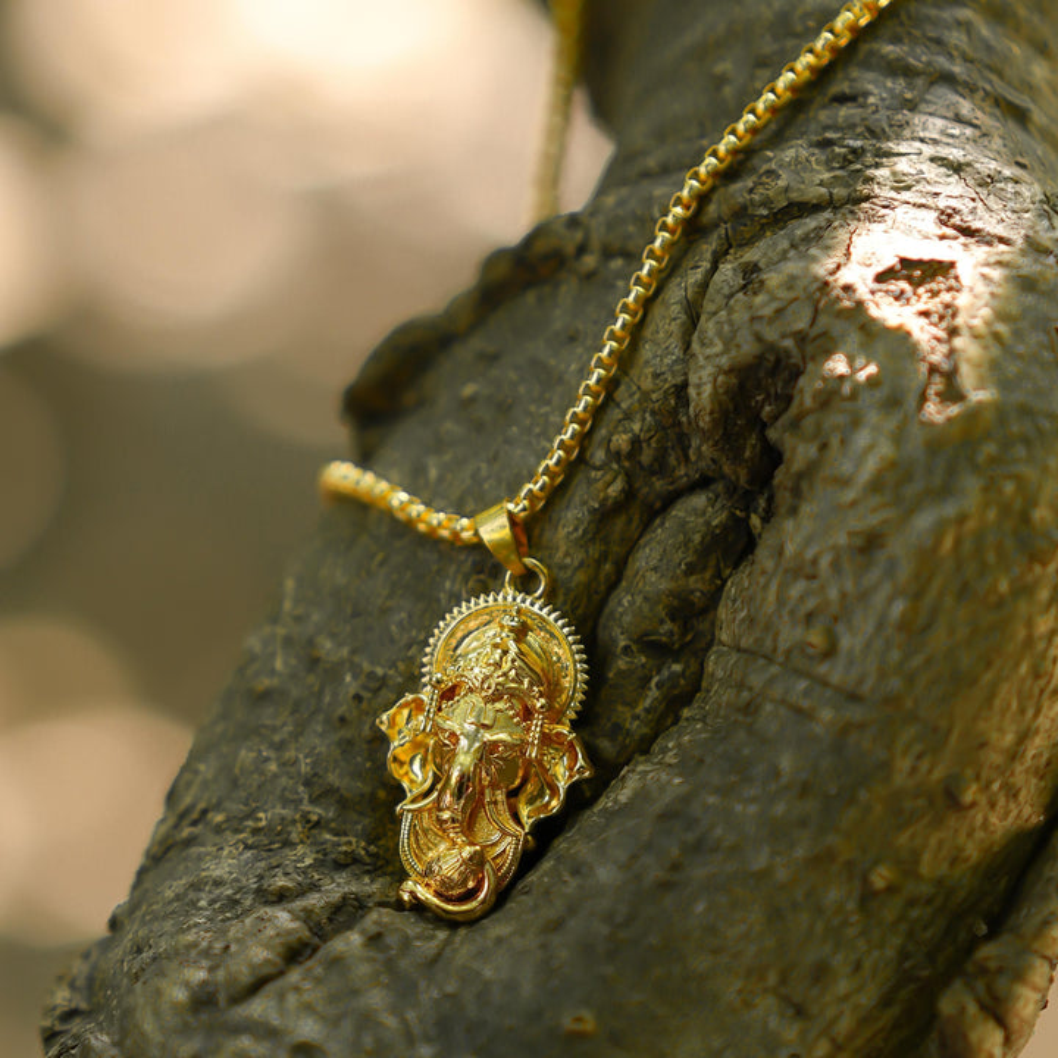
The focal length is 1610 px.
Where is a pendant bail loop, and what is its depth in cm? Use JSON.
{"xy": [504, 537], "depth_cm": 20.0}
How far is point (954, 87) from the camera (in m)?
0.197
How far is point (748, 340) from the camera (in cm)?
17.9
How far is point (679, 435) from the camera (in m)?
0.193
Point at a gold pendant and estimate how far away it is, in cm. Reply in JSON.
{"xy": [484, 747], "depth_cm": 19.1}
